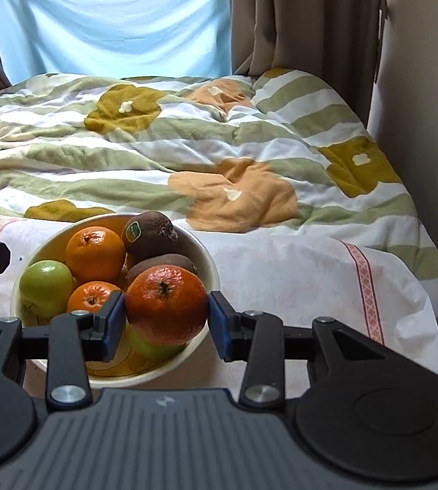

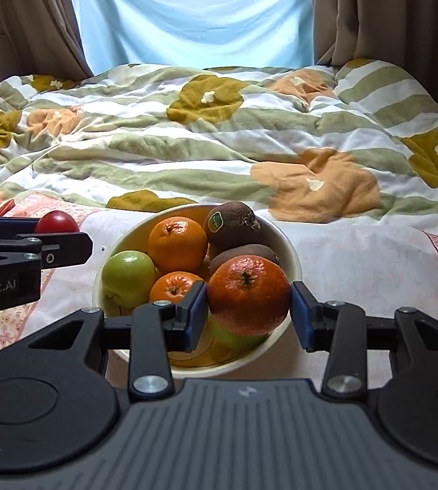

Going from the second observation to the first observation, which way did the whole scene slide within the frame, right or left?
Left.
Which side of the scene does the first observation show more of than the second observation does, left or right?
Right.
